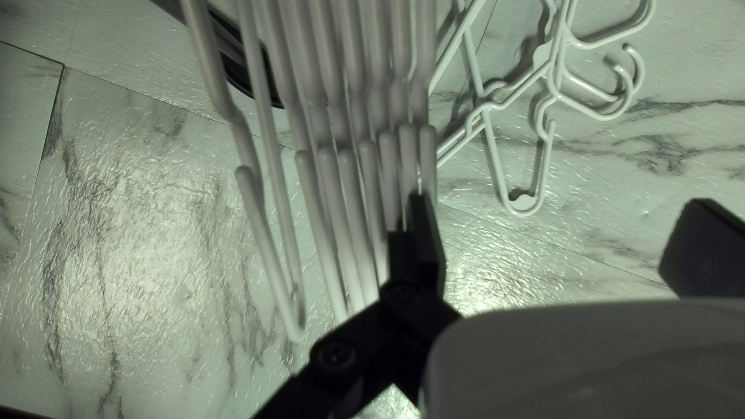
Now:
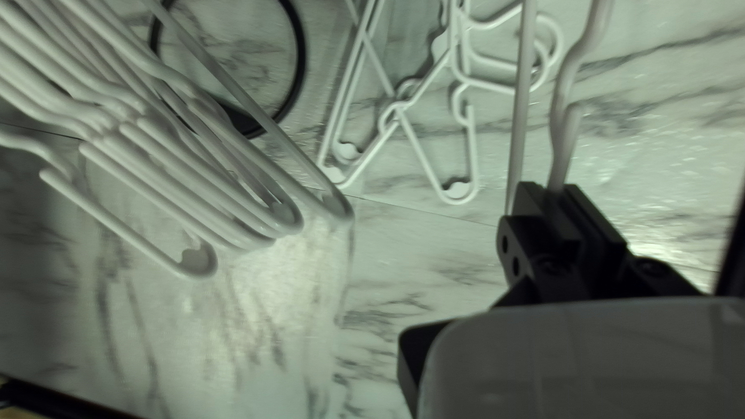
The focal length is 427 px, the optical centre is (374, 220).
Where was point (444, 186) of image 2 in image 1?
[509, 196]
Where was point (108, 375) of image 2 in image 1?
[43, 373]
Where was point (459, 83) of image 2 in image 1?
[547, 96]
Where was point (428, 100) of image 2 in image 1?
[512, 107]
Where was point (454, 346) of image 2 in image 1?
on the gripper
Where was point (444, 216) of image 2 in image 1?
[500, 225]
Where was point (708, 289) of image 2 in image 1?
hidden
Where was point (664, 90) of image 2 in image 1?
[708, 141]
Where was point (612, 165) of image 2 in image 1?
[655, 199]
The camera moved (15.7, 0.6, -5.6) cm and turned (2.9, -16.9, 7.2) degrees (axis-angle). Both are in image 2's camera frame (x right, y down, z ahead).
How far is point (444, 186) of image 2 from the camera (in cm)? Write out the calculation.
Match in image 1: (509, 196)
Lens distortion: small
Corrected for the turn = (509, 196) rotated by (-2.9, 16.9, -7.2) degrees = (662, 188)
Shift in x = 662 - 444 = 218 px
Pixels from centre = 662 - 374 = 288 px
Depth = (focal length * move right - pixels from centre * move ahead) / shift = (427 * 15.7 - 288 * (-5.6)) / 218 = (6703.9 - (-1612.8)) / 218 = 8316.7 / 218 = 38.2 cm
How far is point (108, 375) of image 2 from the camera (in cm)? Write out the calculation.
Match in image 1: (43, 373)
Lens distortion: small
Corrected for the turn = (43, 373) rotated by (-2.9, 16.9, -7.2) degrees = (225, 401)
Shift in x = 225 - 108 = 117 px
Pixels from centre = 225 - 374 = -149 px
Depth = (focal length * move right - pixels from centre * move ahead) / shift = (427 * 15.7 - (-149) * (-5.6)) / 117 = (6703.9 - 834.4) / 117 = 5869.5 / 117 = 50.2 cm
